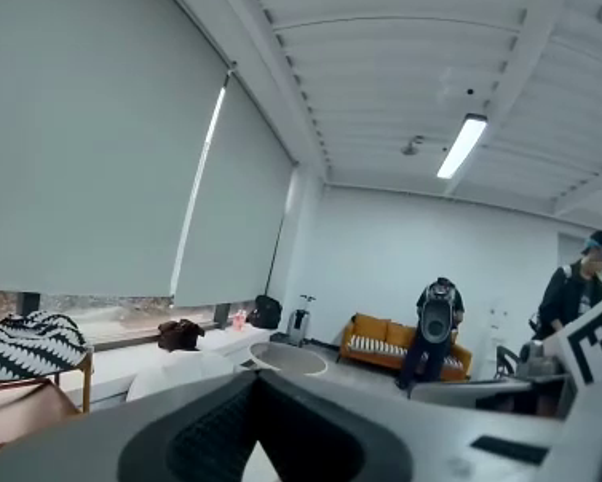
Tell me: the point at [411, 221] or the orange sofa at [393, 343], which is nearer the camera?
the orange sofa at [393, 343]
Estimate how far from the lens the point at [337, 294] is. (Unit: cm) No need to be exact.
The depth is 384 centimeters.
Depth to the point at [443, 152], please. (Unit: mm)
Estimated at 2935 millimeters.
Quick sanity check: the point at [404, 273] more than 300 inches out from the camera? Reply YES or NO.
NO
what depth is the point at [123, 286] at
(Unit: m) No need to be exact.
1.05 meters or so.
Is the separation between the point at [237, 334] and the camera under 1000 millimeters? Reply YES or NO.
NO
